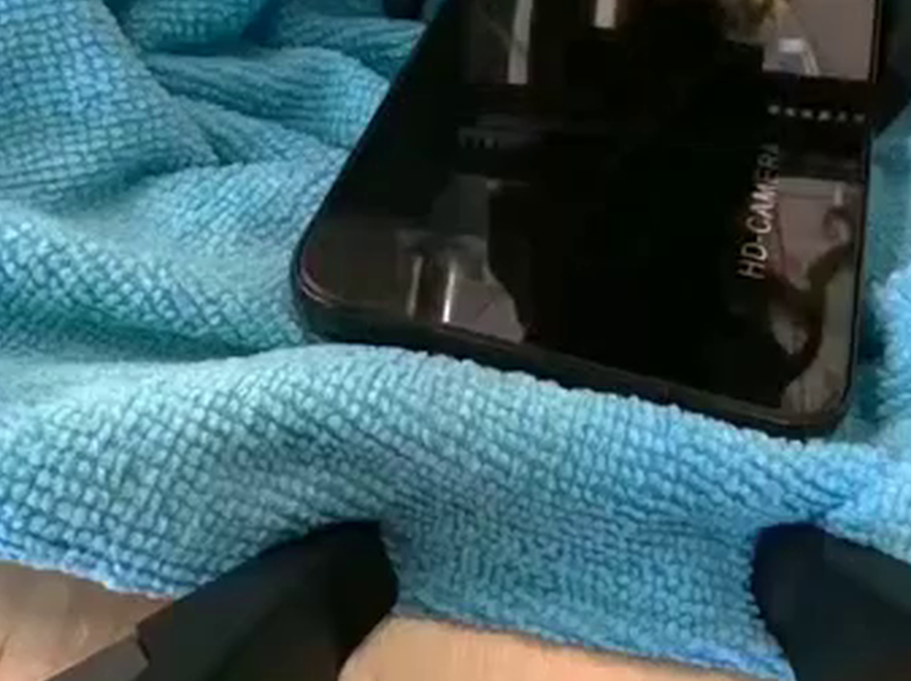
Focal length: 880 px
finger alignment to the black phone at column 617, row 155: 1 centimetre right, 5 centimetres up
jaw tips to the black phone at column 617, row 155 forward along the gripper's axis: 3 centimetres
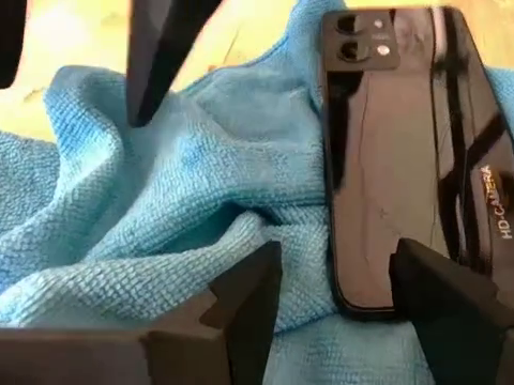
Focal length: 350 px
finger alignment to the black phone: 3 centimetres right, 2 centimetres up
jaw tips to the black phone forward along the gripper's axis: 3 centimetres
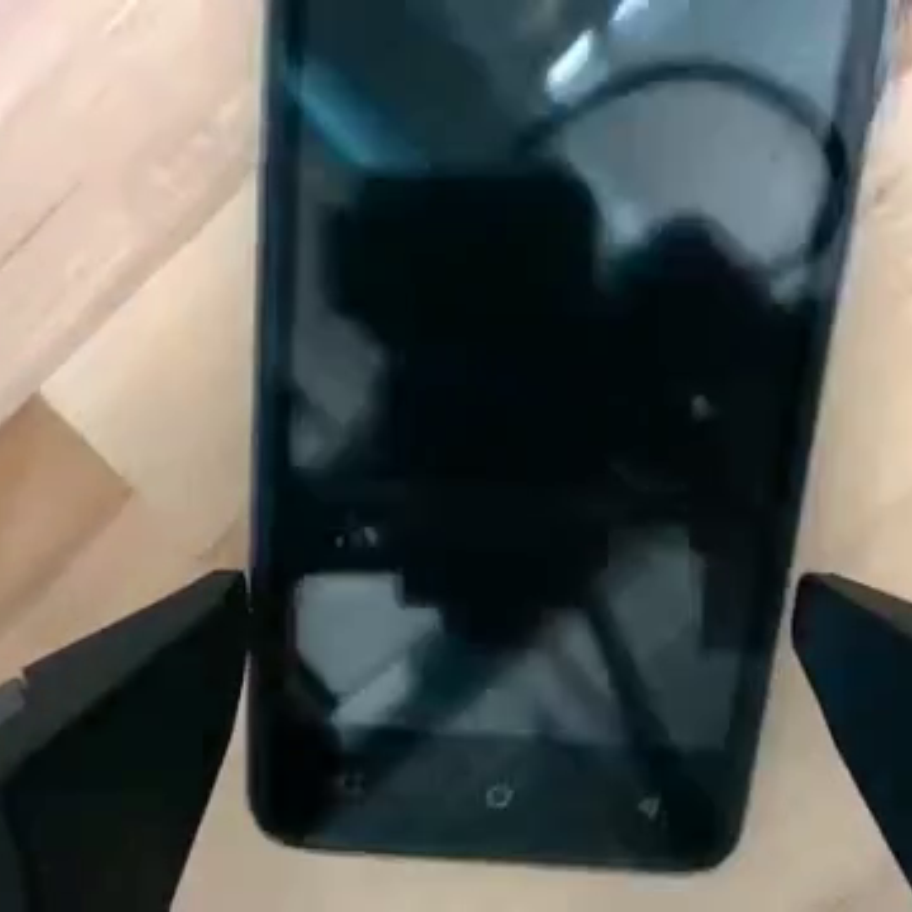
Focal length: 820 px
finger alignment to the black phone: 0 centimetres right, 3 centimetres up
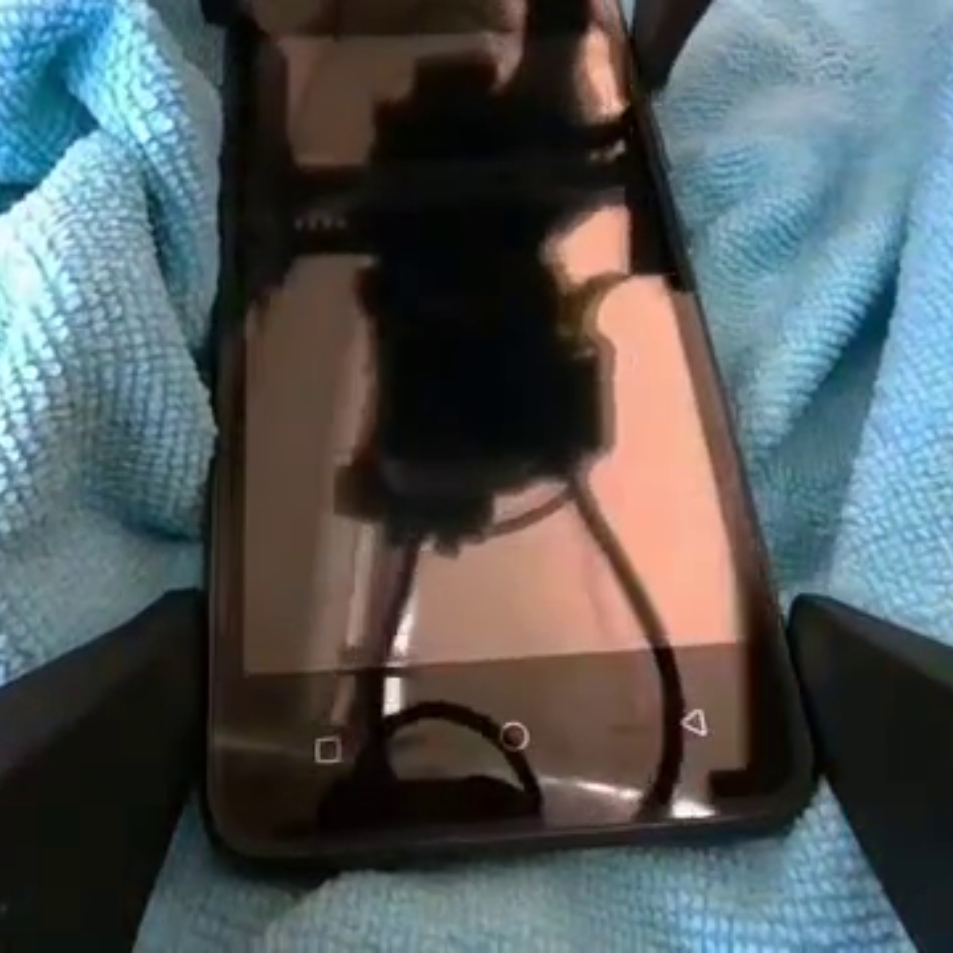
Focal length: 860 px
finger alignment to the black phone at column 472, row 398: 0 centimetres left, 3 centimetres up
